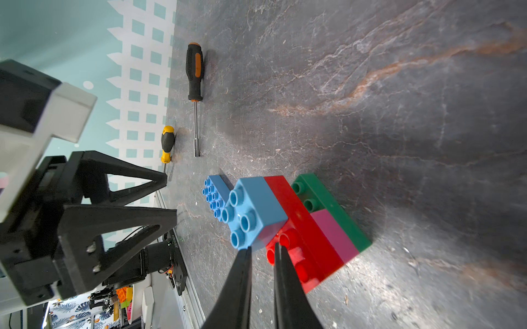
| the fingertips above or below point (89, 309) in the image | above |
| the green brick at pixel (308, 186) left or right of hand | right |
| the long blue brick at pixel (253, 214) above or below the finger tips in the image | above |
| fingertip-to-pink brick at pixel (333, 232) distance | 4.7 centimeters |
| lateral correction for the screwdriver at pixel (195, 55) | left |
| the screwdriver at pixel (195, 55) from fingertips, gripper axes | left: 12.4 centimeters, up: 9.6 centimeters, forward: 31.2 centimeters |
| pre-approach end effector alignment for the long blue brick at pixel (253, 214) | left: 0.9 centimeters, up: 1.7 centimeters |
